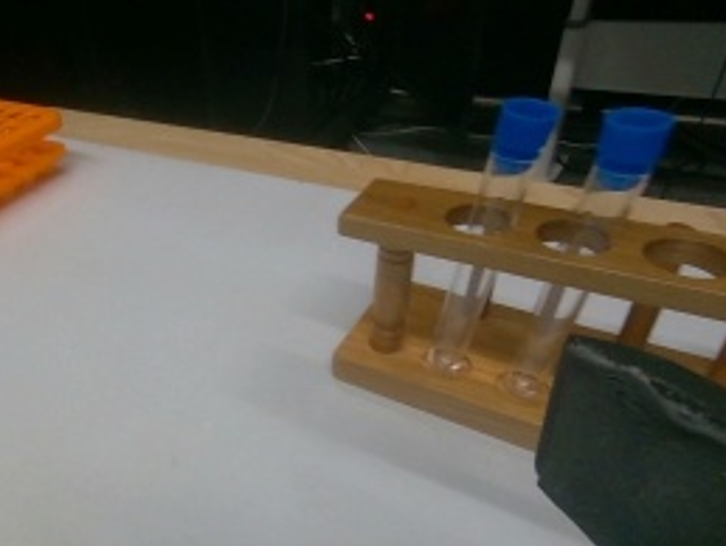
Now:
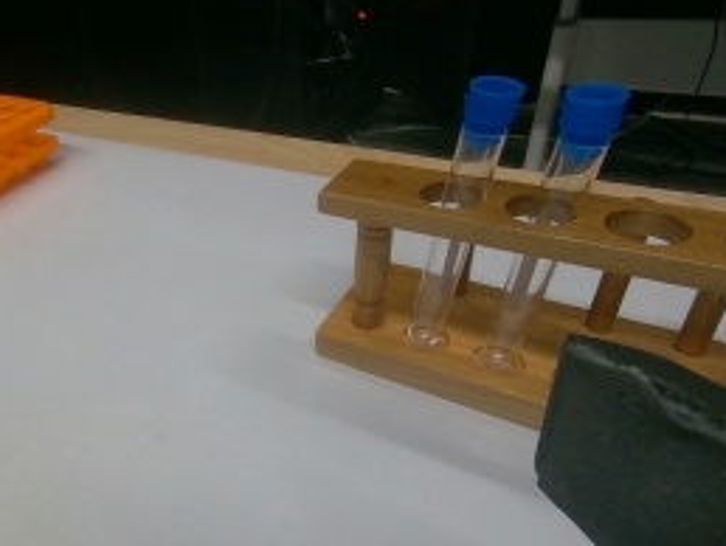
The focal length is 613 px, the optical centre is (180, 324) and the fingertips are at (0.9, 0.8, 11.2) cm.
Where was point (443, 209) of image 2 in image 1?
[469, 234]
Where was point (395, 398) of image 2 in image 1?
[415, 424]
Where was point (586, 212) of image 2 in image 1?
[623, 241]
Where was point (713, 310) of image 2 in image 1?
out of view
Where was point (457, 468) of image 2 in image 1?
[479, 501]
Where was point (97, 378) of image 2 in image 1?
[103, 397]
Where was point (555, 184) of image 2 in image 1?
[590, 209]
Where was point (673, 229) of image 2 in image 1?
[716, 260]
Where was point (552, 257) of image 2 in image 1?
[586, 288]
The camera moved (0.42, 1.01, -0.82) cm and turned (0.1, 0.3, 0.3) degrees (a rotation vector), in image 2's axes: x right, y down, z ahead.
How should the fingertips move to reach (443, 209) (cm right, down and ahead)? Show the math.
In image 1: (469, 234)
Lens distortion: small
Without the rotation = (469, 234) rotated by (-0.1, -0.3, -0.3) degrees = (465, 234)
Shift in y = 234 - 209 = 25 px
Pixels from centre = 234 - 324 = -90 px
Depth = (focal length * move down - pixels from centre * move ahead) / shift = (613 * 1.01 - (-90) * (-0.82)) / 25 = (619.13 - 73.8) / 25 = 545.33 / 25 = 21.8 cm
Right of the camera = (x - centre x) * depth / focal length = (443 - 180) * 21.8 / 613 = 9.4 cm
Down from the camera = (y - centre y) * depth / focal length = (209 - 324) * 21.8 / 613 = -4.1 cm
Offset = (right, down, depth) - fingertips = (9.4, -4.1, 21.8) - (0.9, 0.8, 11.2) = (8.5, -4.9, 10.6) cm
Between the fingers? no
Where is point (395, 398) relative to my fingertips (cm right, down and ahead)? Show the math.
In image 1: (415, 424)
Lens distortion: small
Without the rotation = (415, 424) rotated by (-0.1, -0.3, -0.3) degrees = (412, 424)
Shift in y = 424 - 398 = 26 px
Pixels from centre = 424 - 324 = 100 px
Depth = (focal length * move down - pixels from centre * move ahead) / shift = (613 * 1.01 - 100 * (-0.82)) / 26 = (619.13 - (-82)) / 26 = 701.13 / 26 = 27.0 cm
Right of the camera = (x - centre x) * depth / focal length = (395 - 180) * 27.0 / 613 = 9.5 cm
Down from the camera = (y - centre y) * depth / focal length = (398 - 324) * 27.0 / 613 = 3.3 cm
Offset = (right, down, depth) - fingertips = (9.5, 3.3, 27.0) - (0.9, 0.8, 11.2) = (8.6, 2.5, 15.8) cm
Between the fingers? no
